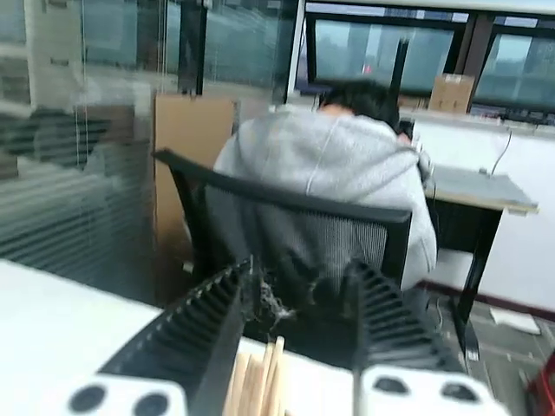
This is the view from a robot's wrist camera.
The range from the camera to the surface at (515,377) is 62.0 in.
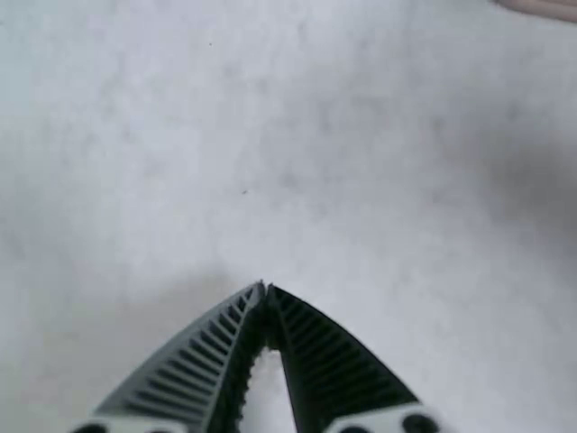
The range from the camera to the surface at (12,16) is 7.0 in.
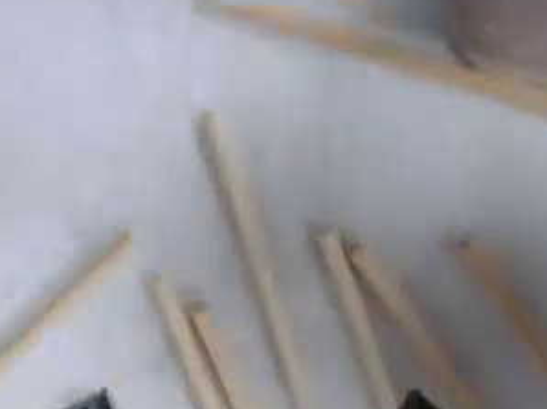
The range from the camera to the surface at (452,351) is 9.5 in.
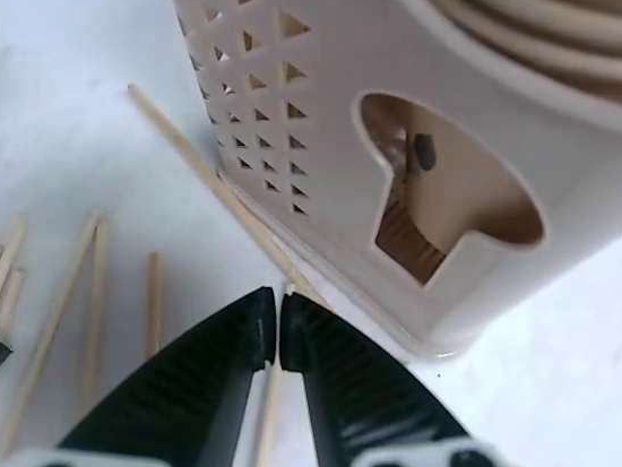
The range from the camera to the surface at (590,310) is 8.7 in.
